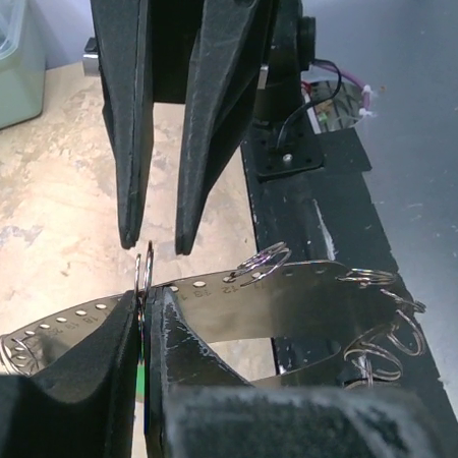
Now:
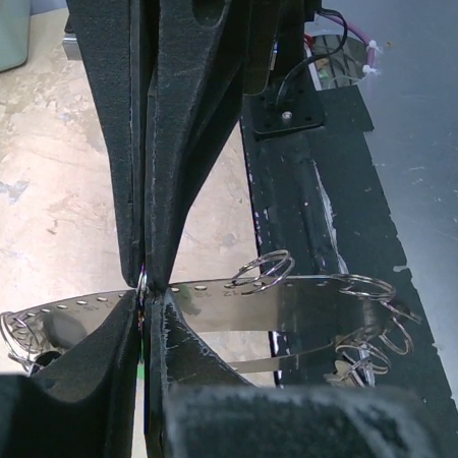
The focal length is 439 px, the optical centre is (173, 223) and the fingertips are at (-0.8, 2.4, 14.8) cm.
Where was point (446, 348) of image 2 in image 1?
[451, 382]
